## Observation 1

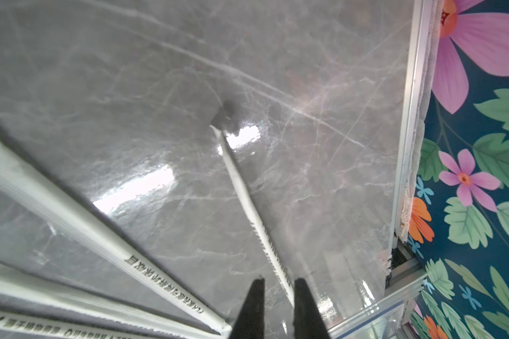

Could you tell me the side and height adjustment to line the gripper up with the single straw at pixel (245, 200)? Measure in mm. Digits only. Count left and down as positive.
[16, -6]
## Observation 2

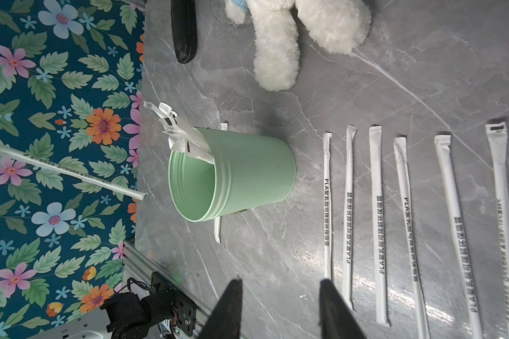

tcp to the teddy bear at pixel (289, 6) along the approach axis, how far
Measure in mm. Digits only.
314
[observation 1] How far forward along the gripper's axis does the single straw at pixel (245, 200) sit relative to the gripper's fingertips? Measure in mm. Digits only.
50
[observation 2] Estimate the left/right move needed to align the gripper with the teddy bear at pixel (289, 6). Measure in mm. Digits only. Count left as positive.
-20
